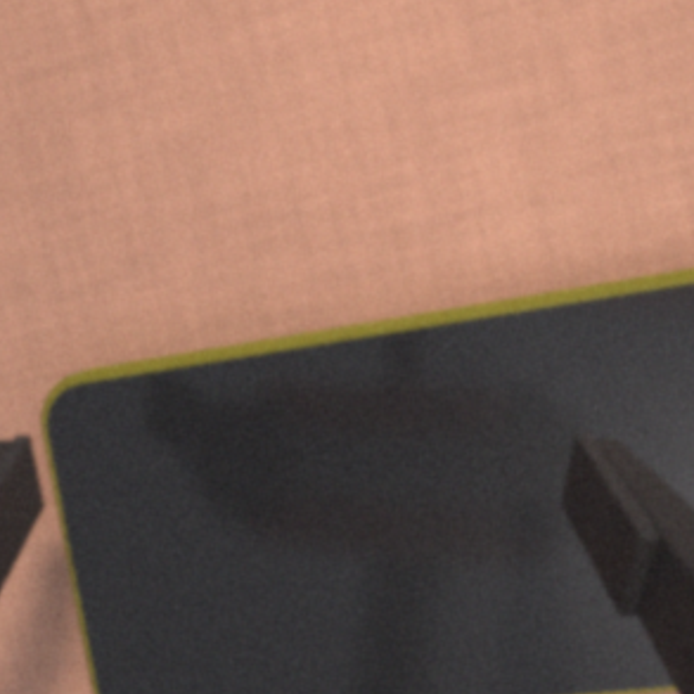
Report the depth value at the phone seen at [444, 491].

The phone seen at [444, 491] has a depth from the camera of 117mm.

Estimate the distance from the camera to the point at [280, 10].

Along the camera's viewing axis, the point at [280, 10] is 119mm out.

What distance separates the point at [301, 617] from the camera?

The camera sees the point at [301, 617] at a depth of 121mm.

Where along the depth axis is the point at [548, 72], counting from the camera?

In camera coordinates, the point at [548, 72] has a depth of 118mm.

Distance of the point at [301, 617] relative to the phone seen at [444, 491]?

The straight-line distance between the phone seen at [444, 491] and the point at [301, 617] is 33mm.

Determine the distance from the point at [280, 10] to the point at [688, 439].

Straight-line distance, the point at [280, 10] to the point at [688, 439]: 99mm.

What's the distance from my viewpoint to the point at [354, 29]?

Measured from the camera, the point at [354, 29] is 119mm away.

